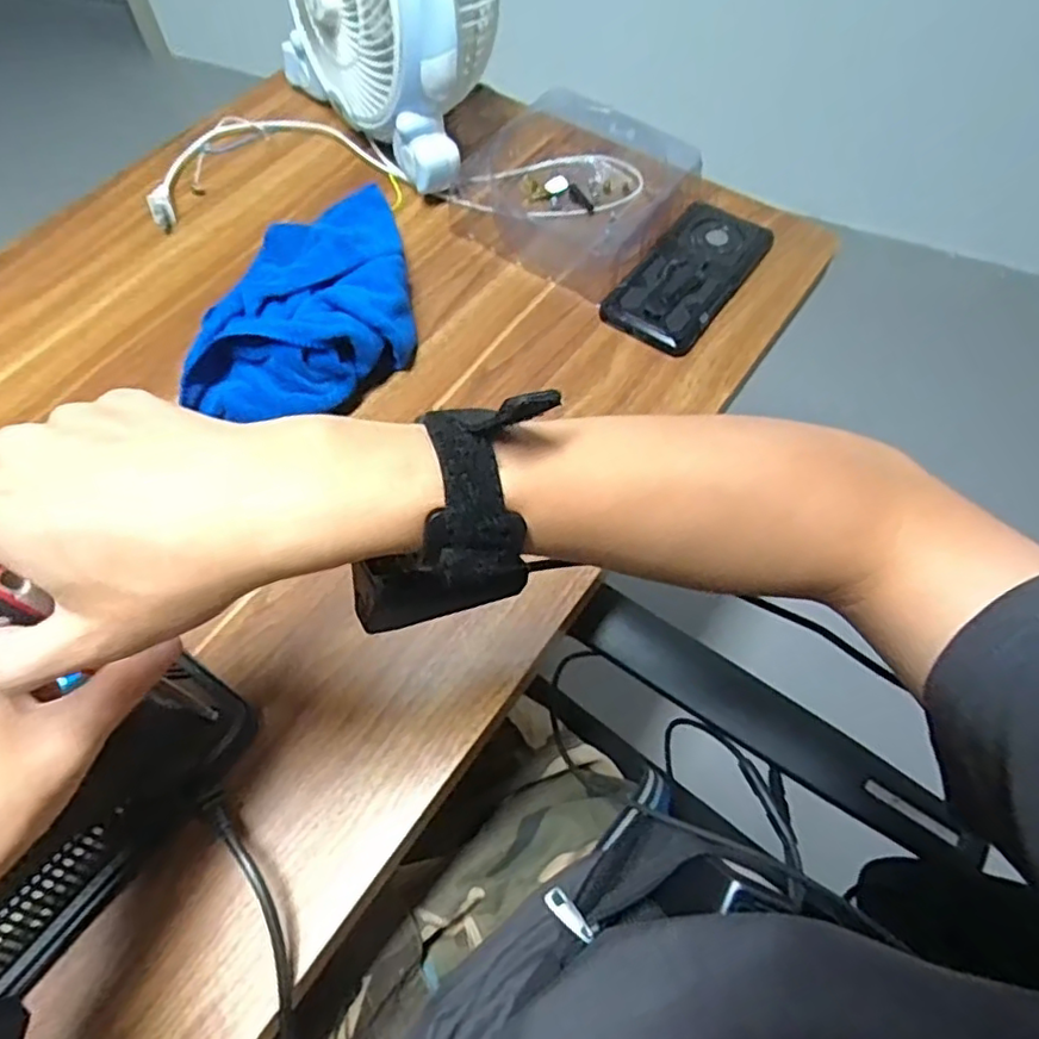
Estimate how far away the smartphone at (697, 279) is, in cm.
61.0
